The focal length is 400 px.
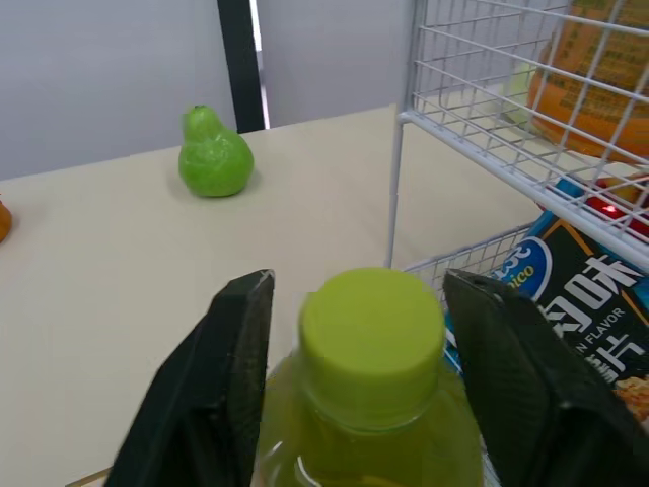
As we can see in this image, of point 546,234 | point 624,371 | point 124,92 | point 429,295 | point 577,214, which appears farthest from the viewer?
point 124,92

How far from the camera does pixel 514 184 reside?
131 mm

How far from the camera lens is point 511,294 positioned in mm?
85

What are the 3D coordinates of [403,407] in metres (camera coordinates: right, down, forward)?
(0.014, 0.030, 0.072)

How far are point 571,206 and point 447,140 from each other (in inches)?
2.11

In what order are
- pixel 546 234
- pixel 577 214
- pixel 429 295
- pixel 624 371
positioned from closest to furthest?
pixel 429 295, pixel 577 214, pixel 624 371, pixel 546 234

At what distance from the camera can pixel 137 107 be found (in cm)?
59.7

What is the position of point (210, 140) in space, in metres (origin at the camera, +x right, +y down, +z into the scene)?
(-0.112, -0.099, 0.383)

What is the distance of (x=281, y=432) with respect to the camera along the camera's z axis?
0.287 ft

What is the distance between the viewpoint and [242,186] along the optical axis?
1.343 feet

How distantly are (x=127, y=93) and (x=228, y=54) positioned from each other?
161mm

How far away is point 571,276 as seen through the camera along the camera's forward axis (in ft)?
0.559

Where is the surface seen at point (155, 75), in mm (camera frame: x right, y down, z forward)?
(-253, -248, 583)

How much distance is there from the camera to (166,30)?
556 mm

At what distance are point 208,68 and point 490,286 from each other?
0.627m

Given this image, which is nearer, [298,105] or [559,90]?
[559,90]

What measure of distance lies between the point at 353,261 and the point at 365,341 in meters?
0.250

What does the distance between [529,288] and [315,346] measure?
0.146 m

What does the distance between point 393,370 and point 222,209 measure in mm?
348

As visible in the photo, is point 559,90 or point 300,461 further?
point 559,90

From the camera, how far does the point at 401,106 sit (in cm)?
17.0

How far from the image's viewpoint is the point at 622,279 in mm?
155

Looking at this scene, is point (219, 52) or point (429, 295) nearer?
point (429, 295)
